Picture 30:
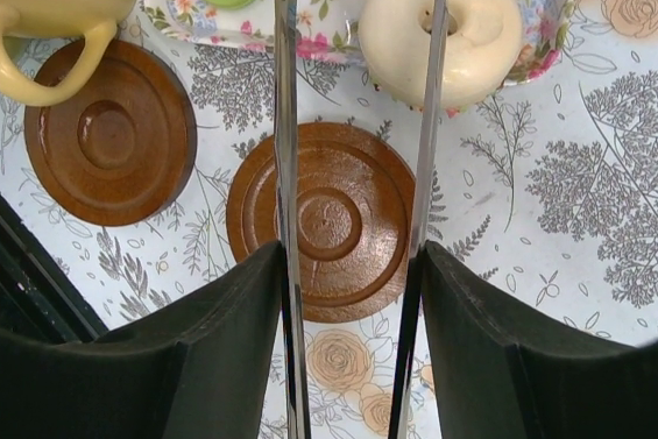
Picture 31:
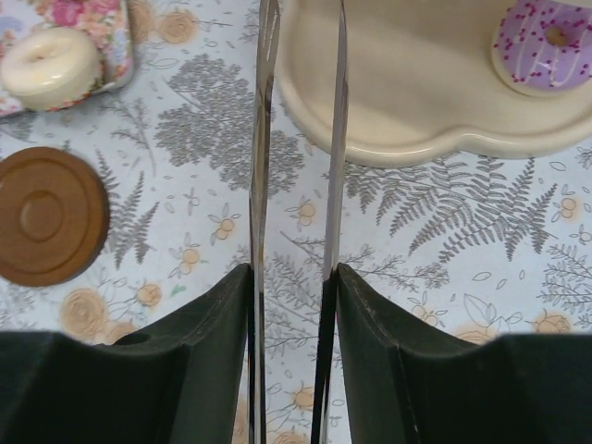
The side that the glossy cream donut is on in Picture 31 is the left.
